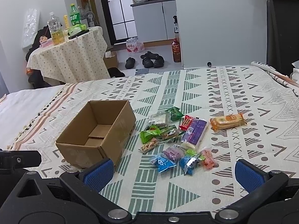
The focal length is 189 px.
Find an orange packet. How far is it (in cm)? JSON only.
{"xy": [228, 121], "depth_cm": 50.6}
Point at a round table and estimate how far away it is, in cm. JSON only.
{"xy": [67, 59], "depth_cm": 100.0}
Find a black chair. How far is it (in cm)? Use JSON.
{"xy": [297, 34], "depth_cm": 67.2}
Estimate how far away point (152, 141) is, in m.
0.487
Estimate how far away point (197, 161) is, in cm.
41.1
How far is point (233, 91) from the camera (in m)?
0.659
